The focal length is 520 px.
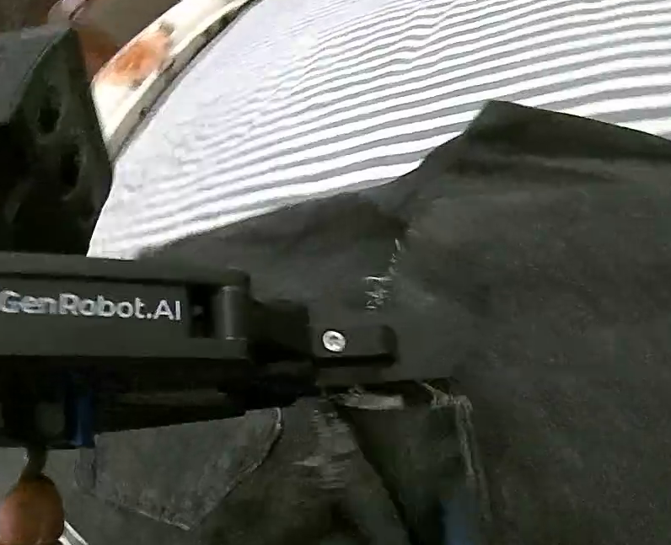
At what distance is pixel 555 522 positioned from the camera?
0.406 feet

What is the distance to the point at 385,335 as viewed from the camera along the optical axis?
133 mm

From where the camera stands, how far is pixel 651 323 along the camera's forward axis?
0.142 m

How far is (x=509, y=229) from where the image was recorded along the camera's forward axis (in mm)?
188

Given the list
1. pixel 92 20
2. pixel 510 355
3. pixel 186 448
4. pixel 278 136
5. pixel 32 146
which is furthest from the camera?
pixel 92 20

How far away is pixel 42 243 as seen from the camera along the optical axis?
13.4 centimetres

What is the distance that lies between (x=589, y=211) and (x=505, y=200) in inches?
1.47

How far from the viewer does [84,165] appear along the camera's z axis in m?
0.152

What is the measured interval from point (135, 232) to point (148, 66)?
0.485 m

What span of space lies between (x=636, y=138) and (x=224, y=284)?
0.174 metres

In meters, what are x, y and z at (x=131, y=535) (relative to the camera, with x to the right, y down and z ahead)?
(-0.109, 0.129, 0.228)

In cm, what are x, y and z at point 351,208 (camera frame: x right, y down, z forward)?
(0.8, -3.3, 26.4)

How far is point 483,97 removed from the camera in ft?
0.901

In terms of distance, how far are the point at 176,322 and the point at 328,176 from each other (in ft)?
0.769

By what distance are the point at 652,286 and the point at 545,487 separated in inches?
2.91

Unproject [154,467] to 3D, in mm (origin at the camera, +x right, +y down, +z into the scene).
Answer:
(-95, 96, 242)

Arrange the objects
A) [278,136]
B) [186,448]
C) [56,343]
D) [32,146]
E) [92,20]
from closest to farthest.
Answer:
[56,343] < [32,146] < [186,448] < [278,136] < [92,20]

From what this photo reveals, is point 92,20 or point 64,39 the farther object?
point 92,20

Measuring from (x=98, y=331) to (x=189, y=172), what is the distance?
1.366 feet

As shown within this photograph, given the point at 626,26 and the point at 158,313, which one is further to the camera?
the point at 626,26

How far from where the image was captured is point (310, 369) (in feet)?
0.398

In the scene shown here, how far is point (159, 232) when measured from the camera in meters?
0.416

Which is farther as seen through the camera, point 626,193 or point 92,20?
point 92,20
